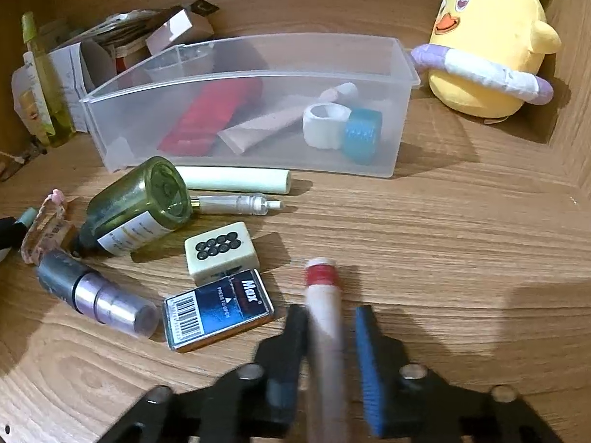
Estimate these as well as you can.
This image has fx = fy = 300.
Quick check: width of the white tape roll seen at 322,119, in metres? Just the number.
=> 0.027
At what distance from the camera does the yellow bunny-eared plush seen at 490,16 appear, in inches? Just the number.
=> 7.3
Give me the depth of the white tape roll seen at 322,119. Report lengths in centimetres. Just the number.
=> 17.5
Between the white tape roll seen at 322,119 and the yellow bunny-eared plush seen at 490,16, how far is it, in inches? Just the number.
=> 8.0
